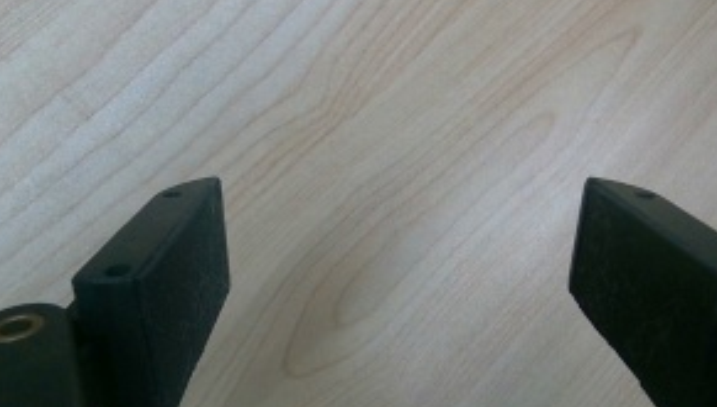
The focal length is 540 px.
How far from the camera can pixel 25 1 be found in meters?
0.167

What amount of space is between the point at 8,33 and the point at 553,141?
0.587 feet

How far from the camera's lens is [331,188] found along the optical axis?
0.567ft

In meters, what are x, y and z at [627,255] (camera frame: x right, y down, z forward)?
(0.046, 0.009, 0.090)

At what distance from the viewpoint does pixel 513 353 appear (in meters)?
0.174

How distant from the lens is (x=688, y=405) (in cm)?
7.6

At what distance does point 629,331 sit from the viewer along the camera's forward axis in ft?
0.297

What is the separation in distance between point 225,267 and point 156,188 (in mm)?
65

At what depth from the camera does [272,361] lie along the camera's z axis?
6.42 inches

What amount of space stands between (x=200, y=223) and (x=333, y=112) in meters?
0.089

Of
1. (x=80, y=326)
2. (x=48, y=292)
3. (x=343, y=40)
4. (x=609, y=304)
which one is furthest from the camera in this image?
(x=343, y=40)

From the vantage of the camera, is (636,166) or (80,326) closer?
(80,326)

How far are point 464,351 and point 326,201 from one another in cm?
6.6

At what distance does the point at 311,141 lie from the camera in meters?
0.174

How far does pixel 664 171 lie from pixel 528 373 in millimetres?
88

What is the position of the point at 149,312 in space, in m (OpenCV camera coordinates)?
(-0.029, 0.015, 0.074)

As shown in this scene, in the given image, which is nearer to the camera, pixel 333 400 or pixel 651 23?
pixel 333 400

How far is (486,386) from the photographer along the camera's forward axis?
0.172 m

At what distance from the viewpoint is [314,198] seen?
17.2cm

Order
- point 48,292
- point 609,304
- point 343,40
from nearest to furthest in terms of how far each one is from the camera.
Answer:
point 609,304, point 48,292, point 343,40

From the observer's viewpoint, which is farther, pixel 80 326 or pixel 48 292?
pixel 48 292

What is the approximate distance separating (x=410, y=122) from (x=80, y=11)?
4.33 inches

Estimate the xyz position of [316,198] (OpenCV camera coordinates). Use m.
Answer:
(-0.013, -0.001, 0.172)
